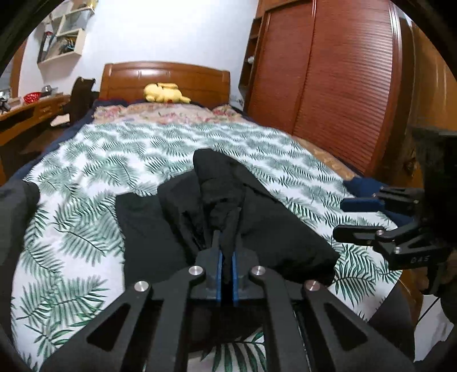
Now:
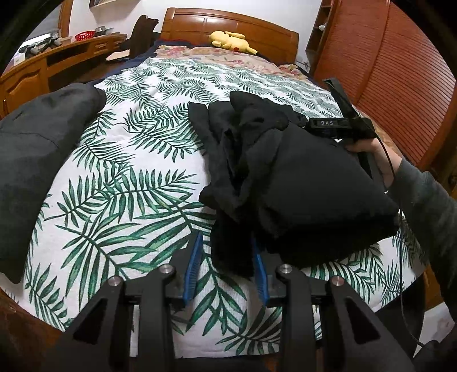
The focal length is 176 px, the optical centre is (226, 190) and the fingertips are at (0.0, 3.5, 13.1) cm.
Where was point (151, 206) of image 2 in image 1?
[78, 314]
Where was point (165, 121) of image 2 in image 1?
[87, 216]
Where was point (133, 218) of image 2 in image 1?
[69, 326]
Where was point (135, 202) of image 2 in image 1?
[68, 312]
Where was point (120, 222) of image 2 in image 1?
[61, 328]
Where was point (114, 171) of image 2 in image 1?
[50, 280]
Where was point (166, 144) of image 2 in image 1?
[88, 244]
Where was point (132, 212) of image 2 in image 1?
[67, 320]
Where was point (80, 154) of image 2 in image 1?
[26, 259]
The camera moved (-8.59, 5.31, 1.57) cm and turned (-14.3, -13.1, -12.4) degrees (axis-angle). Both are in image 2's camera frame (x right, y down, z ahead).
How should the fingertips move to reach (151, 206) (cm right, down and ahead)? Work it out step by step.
Match in image 1: (78, 314)
Lens distortion: too large to triangulate
Depth ≈ 14.5 cm
Right of the camera ≈ -6.7 cm
Down from the camera ≈ 1.4 cm
From the fingertips = (right, down, depth) - fingertips = (-6.7, 1.4, 14.5) - (0.0, 3.5, 13.1) = (-6.7, -2.1, 1.4) cm
Between the fingers? no
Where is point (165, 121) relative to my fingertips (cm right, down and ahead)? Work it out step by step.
Match in image 1: (87, 216)
Lens distortion: too large to triangulate
Depth ≈ 28.4 cm
Right of the camera ≈ -10.9 cm
Down from the camera ≈ -12.4 cm
From the fingertips = (right, down, depth) - fingertips = (-10.9, -12.4, 28.4) - (0.0, 3.5, 13.1) = (-10.9, -15.9, 15.3) cm
Between the fingers? no
